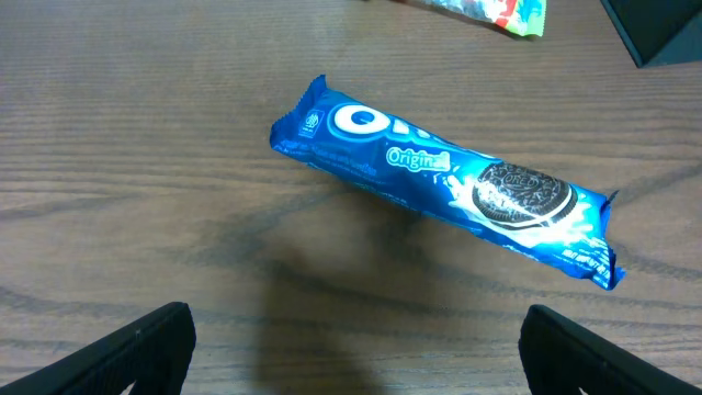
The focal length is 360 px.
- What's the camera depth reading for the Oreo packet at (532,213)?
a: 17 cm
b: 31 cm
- a
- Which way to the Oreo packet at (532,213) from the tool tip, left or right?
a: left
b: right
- b
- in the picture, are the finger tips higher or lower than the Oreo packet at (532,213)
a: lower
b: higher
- a
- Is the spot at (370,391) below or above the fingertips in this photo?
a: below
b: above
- a
